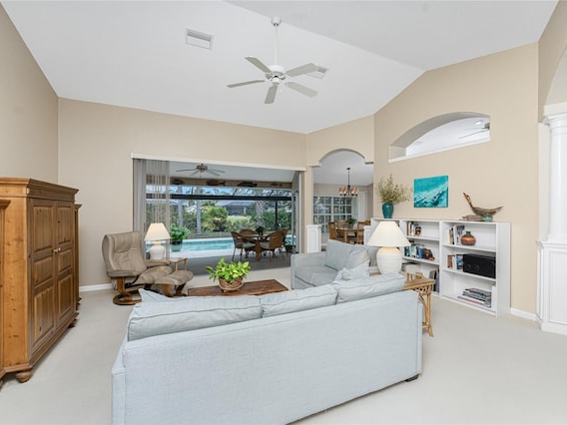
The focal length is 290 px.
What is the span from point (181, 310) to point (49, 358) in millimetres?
2130

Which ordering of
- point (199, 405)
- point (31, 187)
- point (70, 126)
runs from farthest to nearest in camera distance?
point (70, 126) → point (31, 187) → point (199, 405)

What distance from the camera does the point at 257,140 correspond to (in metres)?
6.41

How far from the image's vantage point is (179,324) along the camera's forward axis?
62.4 inches

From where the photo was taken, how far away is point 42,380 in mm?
2383

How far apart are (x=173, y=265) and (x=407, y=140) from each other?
5.41 m

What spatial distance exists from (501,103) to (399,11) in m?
1.93

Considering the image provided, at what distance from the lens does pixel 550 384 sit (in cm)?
220

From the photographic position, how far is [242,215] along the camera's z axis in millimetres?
10267

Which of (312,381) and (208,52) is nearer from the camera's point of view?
(312,381)

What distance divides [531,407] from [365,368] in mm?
1179

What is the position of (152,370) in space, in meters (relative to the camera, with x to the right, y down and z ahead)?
(-0.67, 0.80, 1.47)

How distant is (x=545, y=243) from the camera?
10.5 ft

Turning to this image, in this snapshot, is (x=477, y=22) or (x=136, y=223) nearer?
(x=477, y=22)

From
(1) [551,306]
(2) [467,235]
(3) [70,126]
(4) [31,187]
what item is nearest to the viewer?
(4) [31,187]

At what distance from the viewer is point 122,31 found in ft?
12.0

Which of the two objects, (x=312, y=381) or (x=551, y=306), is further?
(x=551, y=306)

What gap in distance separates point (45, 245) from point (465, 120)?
6.85 meters

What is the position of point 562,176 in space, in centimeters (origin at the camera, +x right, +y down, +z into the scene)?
(317, -41, 316)

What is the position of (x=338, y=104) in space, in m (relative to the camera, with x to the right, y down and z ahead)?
(1.10, -2.14, 5.60)

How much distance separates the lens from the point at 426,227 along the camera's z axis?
4957 mm

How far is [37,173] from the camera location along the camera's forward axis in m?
4.02

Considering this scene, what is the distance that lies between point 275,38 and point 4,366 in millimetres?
4412
